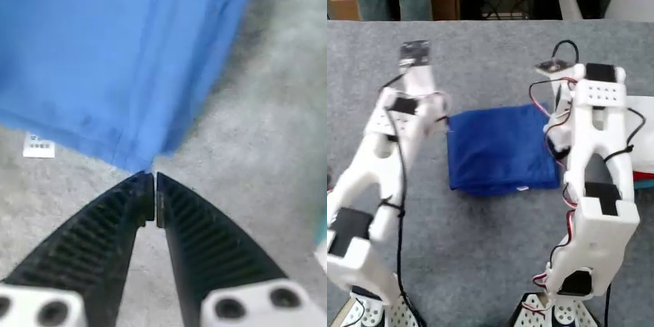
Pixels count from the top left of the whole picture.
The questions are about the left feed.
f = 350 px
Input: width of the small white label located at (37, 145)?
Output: roughly 18 millimetres
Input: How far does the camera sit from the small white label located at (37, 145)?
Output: 195 millimetres or so.
